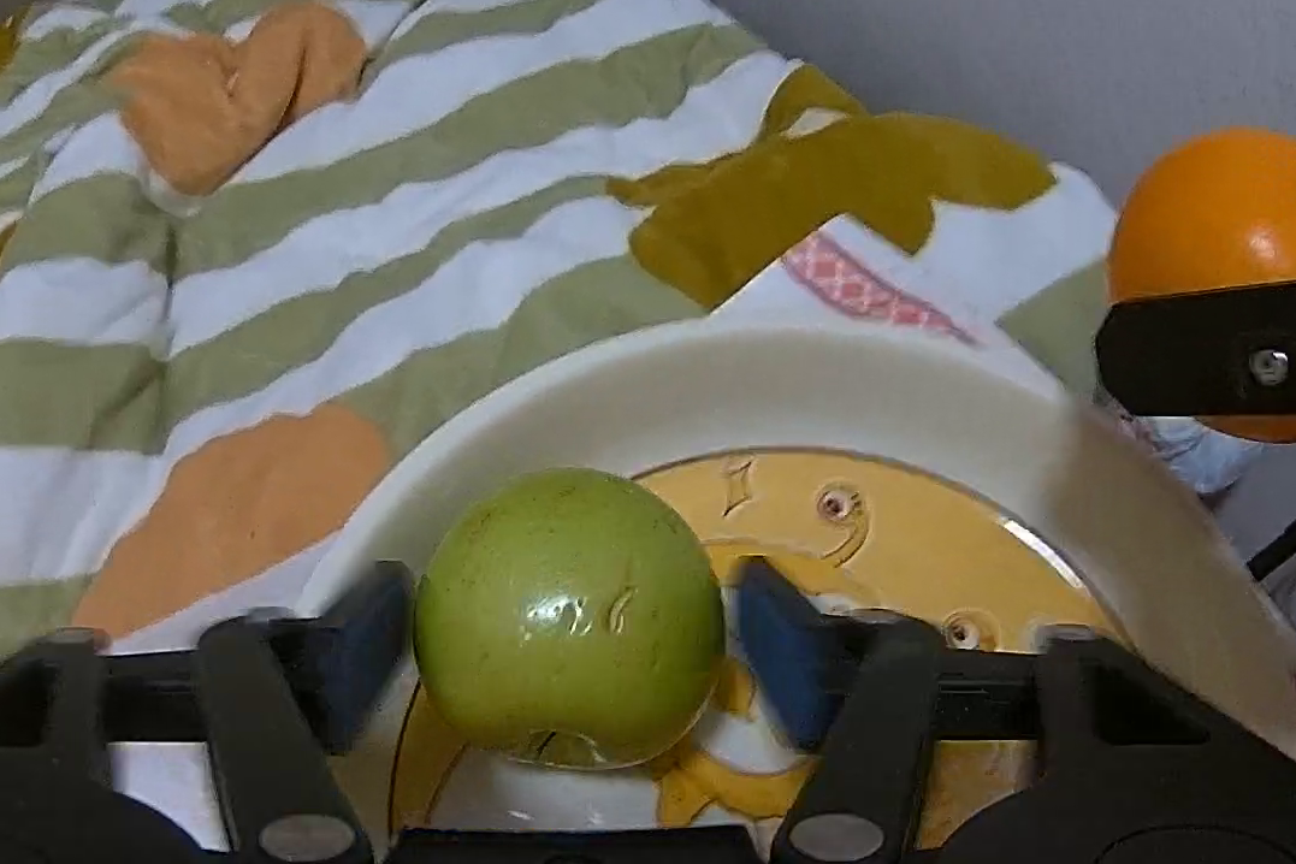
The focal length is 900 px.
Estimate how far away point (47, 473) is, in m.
0.406
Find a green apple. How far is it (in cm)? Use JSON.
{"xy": [572, 604], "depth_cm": 12.9}
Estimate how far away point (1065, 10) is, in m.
0.571
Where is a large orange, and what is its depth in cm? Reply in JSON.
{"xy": [1234, 208], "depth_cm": 11.2}
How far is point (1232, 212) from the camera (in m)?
0.112
